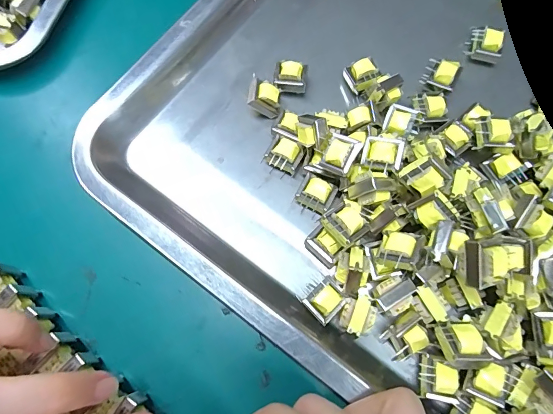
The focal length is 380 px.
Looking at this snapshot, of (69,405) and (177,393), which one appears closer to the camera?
(69,405)

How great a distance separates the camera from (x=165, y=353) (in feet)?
0.659

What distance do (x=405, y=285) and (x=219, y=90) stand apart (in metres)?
0.164

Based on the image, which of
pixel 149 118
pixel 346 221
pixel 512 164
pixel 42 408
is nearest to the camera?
pixel 42 408

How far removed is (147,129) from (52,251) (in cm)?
9.0

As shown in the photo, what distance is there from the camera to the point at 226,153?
232 mm

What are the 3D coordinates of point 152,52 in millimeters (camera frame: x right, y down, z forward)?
(-76, -95, 233)

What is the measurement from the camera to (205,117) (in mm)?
241

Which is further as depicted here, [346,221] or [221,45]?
[221,45]

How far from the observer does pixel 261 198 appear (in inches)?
8.87

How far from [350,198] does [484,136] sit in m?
0.079

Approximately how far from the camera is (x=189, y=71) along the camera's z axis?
0.245 m

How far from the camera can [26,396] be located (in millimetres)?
136

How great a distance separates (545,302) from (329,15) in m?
0.215

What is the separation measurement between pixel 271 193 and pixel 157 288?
0.274 ft

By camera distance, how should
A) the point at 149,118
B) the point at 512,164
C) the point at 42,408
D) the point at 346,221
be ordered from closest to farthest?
the point at 42,408, the point at 346,221, the point at 512,164, the point at 149,118

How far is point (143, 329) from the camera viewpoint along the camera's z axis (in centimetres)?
20.5

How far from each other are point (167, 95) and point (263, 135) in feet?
0.217

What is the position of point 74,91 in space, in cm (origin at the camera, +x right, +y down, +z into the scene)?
(-13.6, -7.8, 25.6)

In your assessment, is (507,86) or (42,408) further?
(507,86)

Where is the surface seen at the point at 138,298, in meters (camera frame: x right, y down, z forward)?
(-0.076, 0.051, 0.209)

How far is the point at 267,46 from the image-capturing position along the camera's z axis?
257mm

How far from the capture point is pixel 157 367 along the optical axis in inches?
7.84
